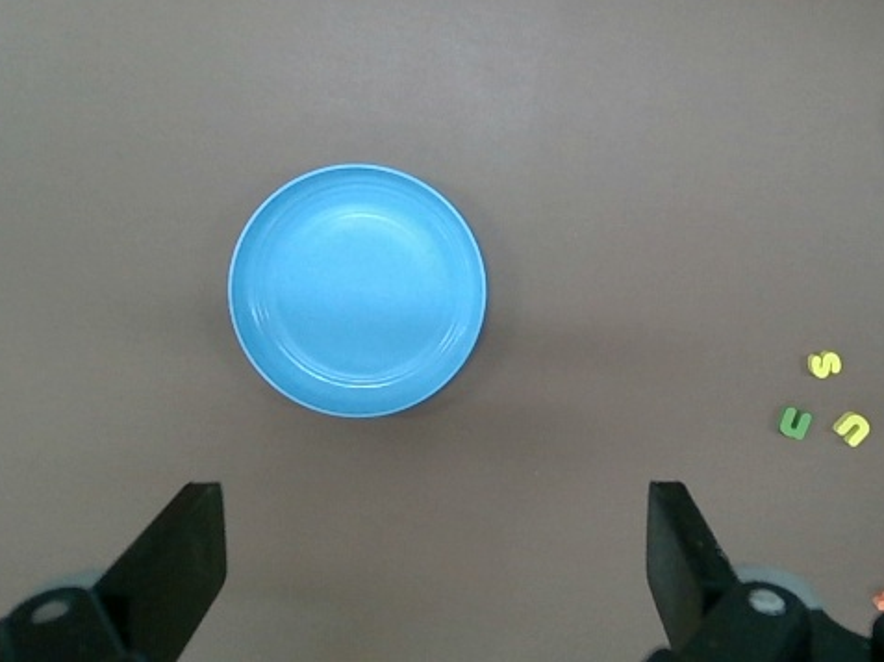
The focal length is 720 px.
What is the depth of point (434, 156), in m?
0.573
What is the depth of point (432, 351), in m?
0.574
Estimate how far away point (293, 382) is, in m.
0.564
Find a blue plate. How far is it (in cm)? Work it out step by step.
Position in the image: (356, 286)
Edge pixels: (228, 291), (484, 291)
Apparent size = 484 − 228 = 256 px
Real size ≈ 19.7 cm
Distance = focal length × real size ÷ apparent size = 720 × 19.7 ÷ 256 = 55.4 cm
